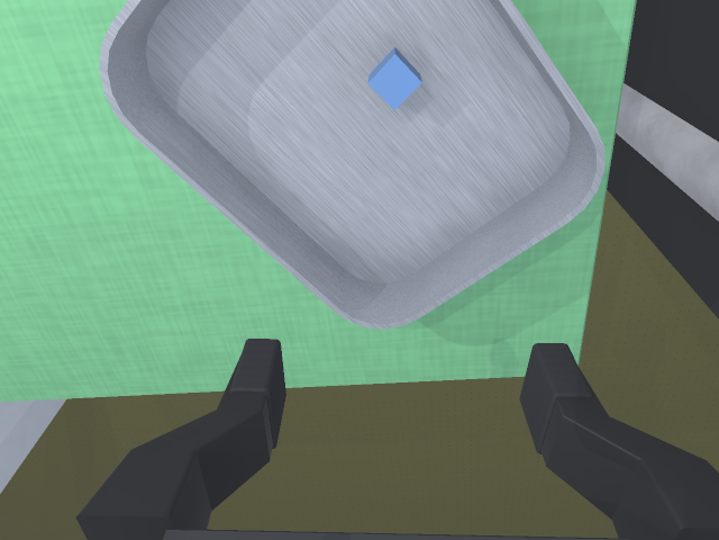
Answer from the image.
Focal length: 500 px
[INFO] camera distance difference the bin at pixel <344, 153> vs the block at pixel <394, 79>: 5.5 cm
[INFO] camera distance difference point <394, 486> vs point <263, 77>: 164.1 cm
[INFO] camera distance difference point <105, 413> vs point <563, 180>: 147.4 cm
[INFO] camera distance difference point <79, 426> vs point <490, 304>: 143.4 cm
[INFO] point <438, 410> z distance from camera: 174.0 cm
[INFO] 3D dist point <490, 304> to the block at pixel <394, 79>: 22.3 cm
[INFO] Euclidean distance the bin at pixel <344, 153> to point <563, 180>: 16.2 cm
